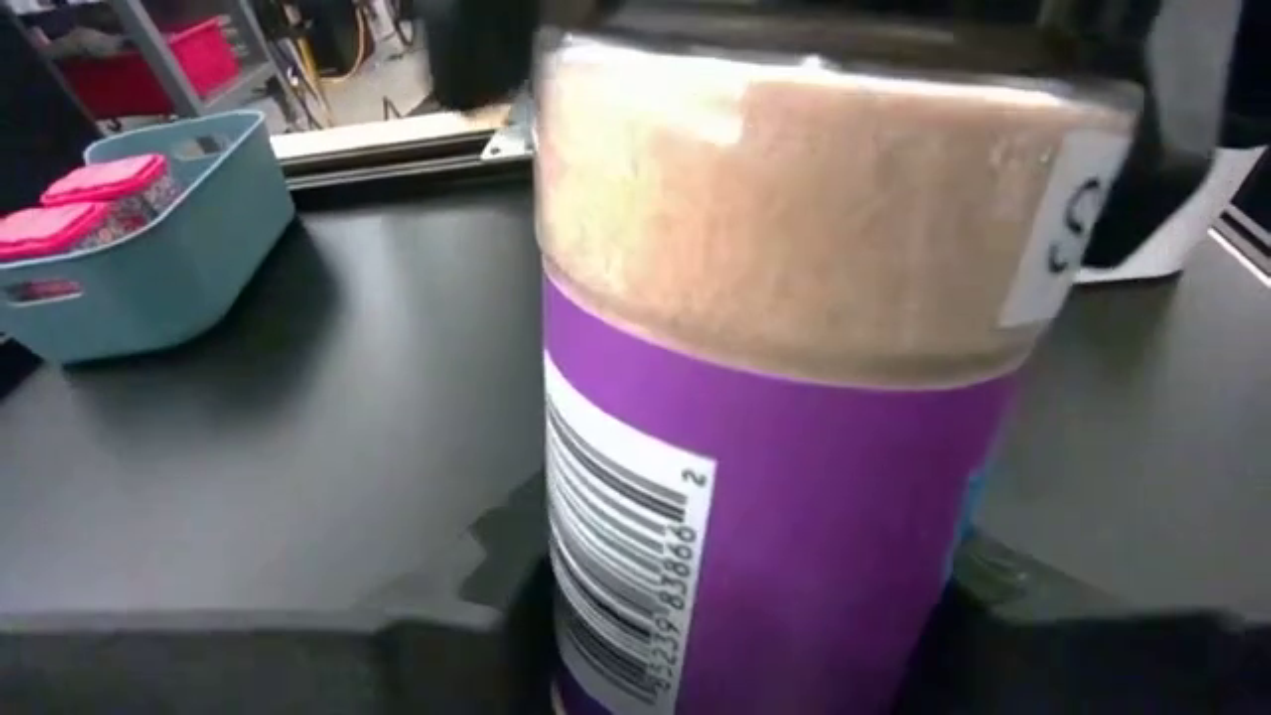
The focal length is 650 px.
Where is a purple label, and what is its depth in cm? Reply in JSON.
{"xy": [757, 493], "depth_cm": 5.6}
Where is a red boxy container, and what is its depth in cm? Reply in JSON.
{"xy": [116, 88], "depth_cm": 249.0}
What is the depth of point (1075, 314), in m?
0.308
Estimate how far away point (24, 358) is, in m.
0.415
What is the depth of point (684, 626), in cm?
6.6
